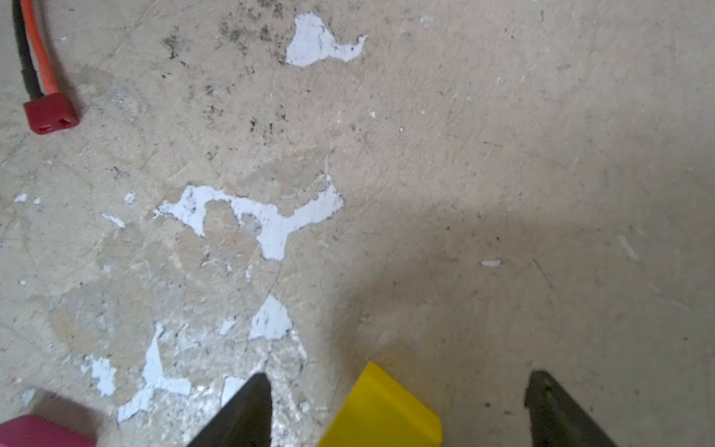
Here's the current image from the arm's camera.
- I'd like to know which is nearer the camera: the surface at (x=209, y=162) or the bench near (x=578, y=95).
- the bench near (x=578, y=95)
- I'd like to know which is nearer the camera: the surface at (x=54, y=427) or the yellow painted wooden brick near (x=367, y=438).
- the yellow painted wooden brick near (x=367, y=438)
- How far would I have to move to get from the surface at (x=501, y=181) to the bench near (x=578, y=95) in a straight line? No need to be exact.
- 4 cm
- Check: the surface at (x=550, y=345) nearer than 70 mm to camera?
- no
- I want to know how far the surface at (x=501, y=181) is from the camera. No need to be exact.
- 12 cm
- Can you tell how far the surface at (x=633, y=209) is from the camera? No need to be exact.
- 11 cm
